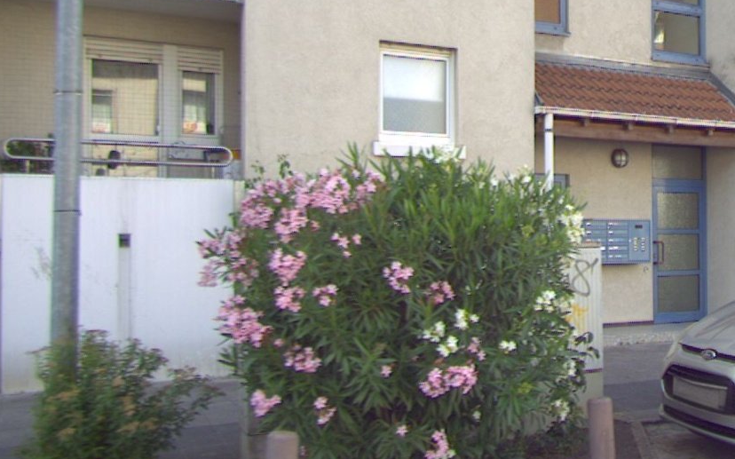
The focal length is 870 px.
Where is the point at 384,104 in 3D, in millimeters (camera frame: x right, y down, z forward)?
(226, -1417, 10459)

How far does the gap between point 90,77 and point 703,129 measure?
25.5 ft

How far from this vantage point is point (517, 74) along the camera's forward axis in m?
10.7

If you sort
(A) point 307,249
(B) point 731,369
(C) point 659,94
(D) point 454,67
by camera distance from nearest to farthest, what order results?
(A) point 307,249
(B) point 731,369
(D) point 454,67
(C) point 659,94

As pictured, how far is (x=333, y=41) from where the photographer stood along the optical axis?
9997 mm

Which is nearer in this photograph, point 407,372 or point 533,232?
point 407,372

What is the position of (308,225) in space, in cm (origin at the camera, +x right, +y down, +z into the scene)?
(-30, -2, 487)

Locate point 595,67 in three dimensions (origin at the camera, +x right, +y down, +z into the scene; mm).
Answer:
(3198, -2206, 12020)

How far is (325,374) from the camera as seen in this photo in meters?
5.24

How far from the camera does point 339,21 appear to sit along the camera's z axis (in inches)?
395

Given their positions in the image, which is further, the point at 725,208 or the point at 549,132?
the point at 725,208

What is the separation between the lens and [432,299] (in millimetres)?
4900

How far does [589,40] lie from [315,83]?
4484 mm

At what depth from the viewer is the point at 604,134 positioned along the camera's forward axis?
441 inches

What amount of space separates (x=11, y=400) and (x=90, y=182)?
2052 mm

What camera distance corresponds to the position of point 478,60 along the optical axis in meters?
10.5

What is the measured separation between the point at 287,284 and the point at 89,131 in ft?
21.5

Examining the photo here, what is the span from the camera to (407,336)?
477cm

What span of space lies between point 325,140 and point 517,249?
4920 mm

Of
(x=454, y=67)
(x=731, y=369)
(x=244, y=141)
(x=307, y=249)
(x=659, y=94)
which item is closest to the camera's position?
(x=307, y=249)

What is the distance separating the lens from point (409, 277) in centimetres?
479

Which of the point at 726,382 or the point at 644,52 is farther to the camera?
the point at 644,52

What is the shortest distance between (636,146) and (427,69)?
377 centimetres
